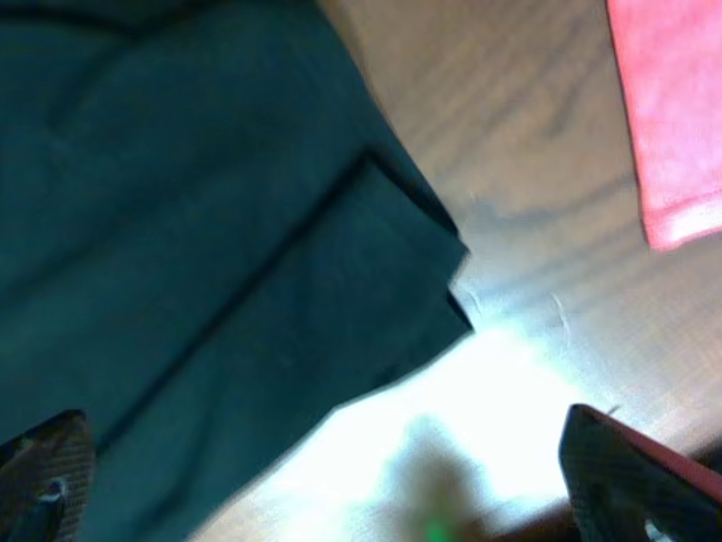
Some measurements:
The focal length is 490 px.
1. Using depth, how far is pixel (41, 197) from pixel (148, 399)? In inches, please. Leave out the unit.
4.9
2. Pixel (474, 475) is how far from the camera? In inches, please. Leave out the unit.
11.6
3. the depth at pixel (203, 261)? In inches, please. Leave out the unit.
9.8
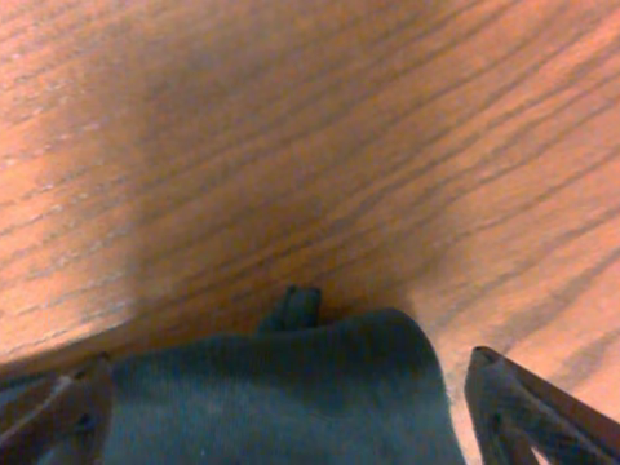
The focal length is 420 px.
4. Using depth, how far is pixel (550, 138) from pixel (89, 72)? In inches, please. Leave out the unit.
5.4
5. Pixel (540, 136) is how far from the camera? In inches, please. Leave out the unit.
5.0
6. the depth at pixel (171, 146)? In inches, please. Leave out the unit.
4.8
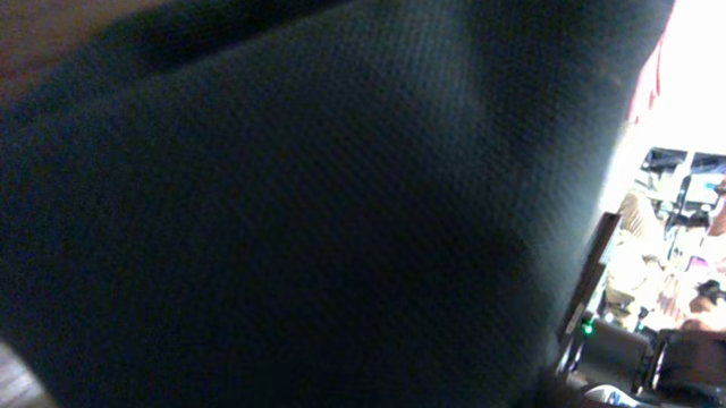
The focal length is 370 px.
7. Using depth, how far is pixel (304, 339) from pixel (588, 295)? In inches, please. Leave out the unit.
18.1
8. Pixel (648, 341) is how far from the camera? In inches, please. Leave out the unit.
14.7
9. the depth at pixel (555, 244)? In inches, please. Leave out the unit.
2.7
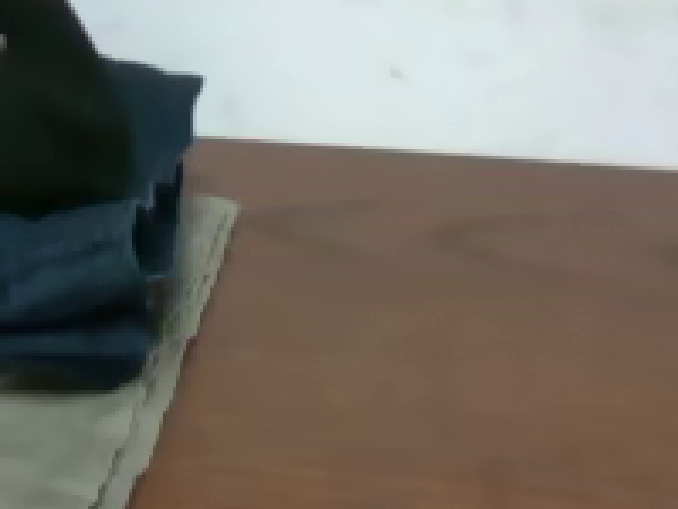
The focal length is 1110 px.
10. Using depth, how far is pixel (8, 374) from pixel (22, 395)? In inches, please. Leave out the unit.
0.5
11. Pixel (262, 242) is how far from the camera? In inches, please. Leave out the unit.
20.2
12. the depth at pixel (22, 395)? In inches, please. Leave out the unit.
14.7
